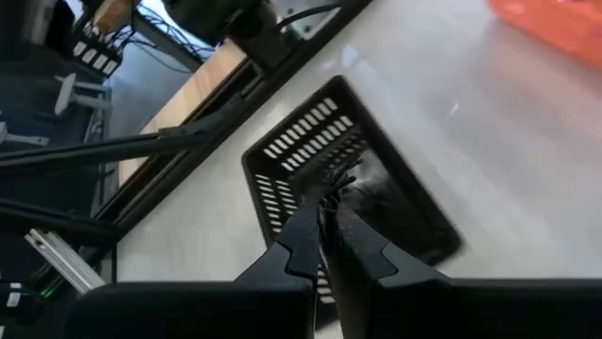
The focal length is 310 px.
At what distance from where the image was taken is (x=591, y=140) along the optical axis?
17.9 cm

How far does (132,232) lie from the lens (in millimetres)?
443

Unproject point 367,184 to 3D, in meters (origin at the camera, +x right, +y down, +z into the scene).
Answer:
(0.055, 0.012, 0.249)

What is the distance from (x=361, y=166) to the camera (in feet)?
0.85

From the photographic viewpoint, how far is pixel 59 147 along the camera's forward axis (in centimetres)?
33.3

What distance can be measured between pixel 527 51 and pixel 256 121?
264 millimetres

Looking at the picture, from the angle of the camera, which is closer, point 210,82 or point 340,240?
point 340,240

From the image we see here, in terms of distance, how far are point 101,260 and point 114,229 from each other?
0.06m

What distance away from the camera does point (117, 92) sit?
2.23 metres

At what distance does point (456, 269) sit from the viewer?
195 mm

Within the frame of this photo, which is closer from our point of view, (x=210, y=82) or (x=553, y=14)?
(x=553, y=14)

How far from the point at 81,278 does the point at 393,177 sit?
398 mm

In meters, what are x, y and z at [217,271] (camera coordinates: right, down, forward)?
(-0.084, 0.106, 0.315)

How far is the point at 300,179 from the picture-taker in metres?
0.29

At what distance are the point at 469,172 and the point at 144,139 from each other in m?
0.34

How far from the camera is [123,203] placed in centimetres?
45.6

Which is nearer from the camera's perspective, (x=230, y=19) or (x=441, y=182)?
(x=441, y=182)
